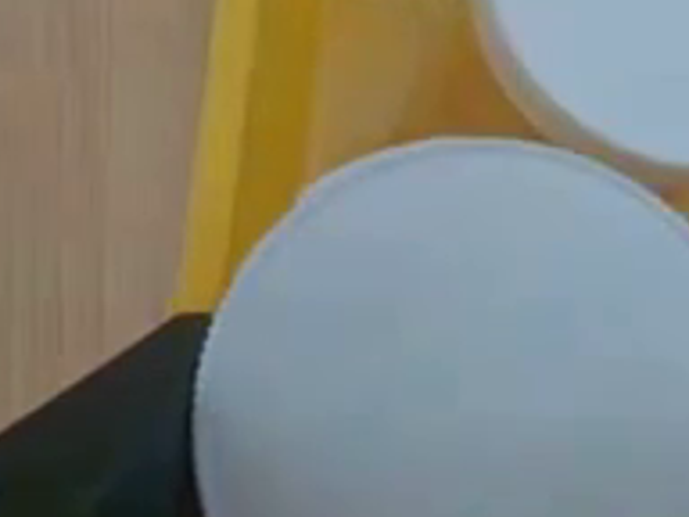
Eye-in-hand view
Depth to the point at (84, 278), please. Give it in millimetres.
171 millimetres.
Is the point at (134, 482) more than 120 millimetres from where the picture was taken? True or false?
False.
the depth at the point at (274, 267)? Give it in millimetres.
93 millimetres.
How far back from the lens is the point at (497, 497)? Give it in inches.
3 inches.
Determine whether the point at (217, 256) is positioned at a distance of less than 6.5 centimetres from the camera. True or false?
False.
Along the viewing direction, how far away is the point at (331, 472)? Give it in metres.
0.09 metres.
